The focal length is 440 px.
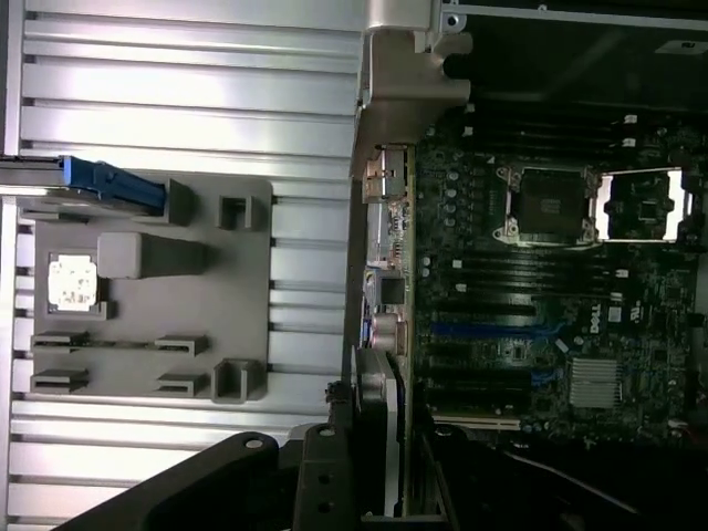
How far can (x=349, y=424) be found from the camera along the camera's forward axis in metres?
0.118

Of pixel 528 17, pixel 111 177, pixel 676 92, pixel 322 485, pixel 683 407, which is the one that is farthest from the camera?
pixel 683 407

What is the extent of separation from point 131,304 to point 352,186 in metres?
0.234

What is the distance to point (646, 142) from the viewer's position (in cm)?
39.4

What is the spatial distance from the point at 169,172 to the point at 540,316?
37.0 centimetres

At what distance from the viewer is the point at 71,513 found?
416 mm

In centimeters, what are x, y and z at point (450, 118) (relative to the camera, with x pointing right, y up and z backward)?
(8.8, 13.7, -39.0)

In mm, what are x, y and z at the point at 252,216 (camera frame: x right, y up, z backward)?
(-85, 47, -372)

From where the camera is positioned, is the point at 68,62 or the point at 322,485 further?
the point at 68,62

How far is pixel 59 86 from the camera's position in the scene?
1.331 feet

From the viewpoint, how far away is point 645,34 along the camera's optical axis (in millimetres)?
261

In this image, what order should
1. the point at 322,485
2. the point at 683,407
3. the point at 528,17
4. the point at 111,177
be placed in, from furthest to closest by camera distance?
the point at 683,407, the point at 111,177, the point at 528,17, the point at 322,485

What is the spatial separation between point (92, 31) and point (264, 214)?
0.775 ft

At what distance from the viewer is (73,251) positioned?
0.391 meters

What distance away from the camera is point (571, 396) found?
395mm

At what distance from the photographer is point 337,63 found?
0.405m

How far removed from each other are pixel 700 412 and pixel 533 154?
286mm

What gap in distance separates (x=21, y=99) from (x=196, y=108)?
166 millimetres

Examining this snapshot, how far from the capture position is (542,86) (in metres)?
0.364

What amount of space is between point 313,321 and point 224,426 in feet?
0.438

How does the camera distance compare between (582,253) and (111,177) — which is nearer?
(111,177)

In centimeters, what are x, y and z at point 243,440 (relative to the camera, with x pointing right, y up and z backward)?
(-2.5, -4.0, -10.1)

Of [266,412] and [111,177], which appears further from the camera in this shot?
[266,412]
